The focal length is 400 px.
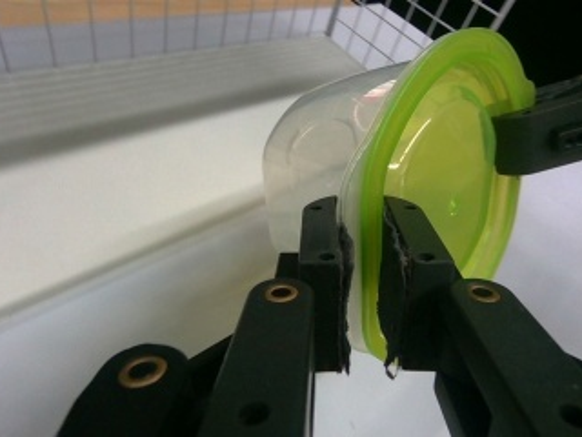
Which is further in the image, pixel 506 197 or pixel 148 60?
pixel 148 60

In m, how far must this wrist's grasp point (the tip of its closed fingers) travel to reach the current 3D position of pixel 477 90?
0.07

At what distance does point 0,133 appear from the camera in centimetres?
22.6

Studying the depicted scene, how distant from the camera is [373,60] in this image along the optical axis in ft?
1.37

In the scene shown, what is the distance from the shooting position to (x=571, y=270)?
0.971 feet

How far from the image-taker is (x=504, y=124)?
13.5cm

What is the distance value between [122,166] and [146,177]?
1.5 centimetres

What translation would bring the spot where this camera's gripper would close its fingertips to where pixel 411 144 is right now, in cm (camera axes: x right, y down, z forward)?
(2.0, -3.1, 1.1)

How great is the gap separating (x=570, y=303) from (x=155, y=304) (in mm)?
281

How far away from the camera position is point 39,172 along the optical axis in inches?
8.52

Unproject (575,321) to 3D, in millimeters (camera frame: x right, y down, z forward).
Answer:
(202, 73, 263)

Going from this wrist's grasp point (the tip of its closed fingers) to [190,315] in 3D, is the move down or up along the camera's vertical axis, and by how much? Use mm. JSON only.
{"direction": "down", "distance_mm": 41}

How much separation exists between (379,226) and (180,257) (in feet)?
0.50

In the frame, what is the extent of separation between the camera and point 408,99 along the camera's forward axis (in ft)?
0.32

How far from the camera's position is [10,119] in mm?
234

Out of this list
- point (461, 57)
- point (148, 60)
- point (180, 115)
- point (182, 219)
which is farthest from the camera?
point (148, 60)

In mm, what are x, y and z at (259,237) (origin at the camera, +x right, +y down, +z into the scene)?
(-19, 12, 243)

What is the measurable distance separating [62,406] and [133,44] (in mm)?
253

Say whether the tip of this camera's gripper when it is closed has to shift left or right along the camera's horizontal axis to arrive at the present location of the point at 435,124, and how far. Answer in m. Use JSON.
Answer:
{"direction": "right", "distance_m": 0.029}

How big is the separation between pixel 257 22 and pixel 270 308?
1.309 feet

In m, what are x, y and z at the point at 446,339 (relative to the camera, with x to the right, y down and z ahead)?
(0.028, 0.022, 0.069)

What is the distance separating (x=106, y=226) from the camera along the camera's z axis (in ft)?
0.68

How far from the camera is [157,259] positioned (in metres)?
0.22

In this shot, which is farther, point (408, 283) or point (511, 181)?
point (511, 181)

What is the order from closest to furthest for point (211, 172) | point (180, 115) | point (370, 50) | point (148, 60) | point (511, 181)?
1. point (511, 181)
2. point (211, 172)
3. point (180, 115)
4. point (148, 60)
5. point (370, 50)

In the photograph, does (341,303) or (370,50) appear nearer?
(341,303)
